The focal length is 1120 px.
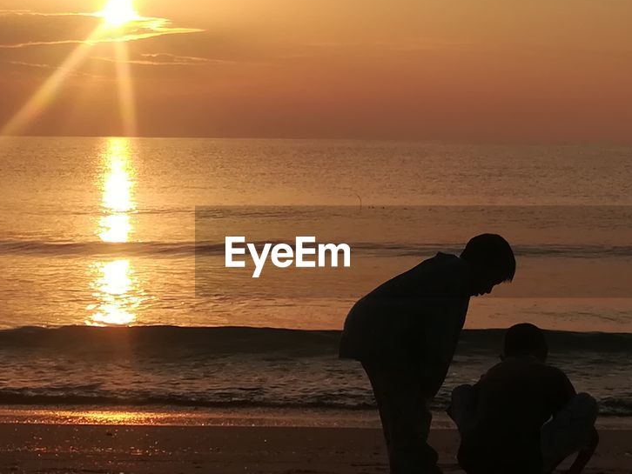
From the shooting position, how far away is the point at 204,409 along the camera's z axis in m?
11.1

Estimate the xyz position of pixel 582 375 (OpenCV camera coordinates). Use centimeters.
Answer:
(321, 166, 1337)

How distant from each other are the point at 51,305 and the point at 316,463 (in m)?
13.5

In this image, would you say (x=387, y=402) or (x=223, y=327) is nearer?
(x=387, y=402)

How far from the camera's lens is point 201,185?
7379cm

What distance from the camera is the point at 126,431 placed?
9200mm

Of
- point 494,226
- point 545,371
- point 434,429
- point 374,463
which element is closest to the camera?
point 545,371

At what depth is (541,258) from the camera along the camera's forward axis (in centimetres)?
3087

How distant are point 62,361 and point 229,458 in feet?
21.0

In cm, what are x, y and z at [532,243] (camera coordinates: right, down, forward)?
(679, 22, 3503)

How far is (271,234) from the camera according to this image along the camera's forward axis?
40.3m

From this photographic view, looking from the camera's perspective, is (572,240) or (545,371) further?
(572,240)

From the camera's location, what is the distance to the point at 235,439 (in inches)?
349

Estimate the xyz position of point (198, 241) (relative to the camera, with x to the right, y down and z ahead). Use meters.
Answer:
(-3.75, 0.14, 36.25)

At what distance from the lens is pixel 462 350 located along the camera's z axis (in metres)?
15.4

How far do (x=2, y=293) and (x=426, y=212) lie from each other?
28.6m

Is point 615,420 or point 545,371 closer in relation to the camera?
point 545,371

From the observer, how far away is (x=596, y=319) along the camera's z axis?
18.9 meters

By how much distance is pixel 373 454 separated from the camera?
27.3 ft

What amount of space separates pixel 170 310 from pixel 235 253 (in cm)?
1271

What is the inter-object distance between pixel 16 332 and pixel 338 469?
366 inches

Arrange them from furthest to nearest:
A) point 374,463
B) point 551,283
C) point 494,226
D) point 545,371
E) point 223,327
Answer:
point 494,226 > point 551,283 > point 223,327 > point 374,463 > point 545,371

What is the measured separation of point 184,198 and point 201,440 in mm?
51914
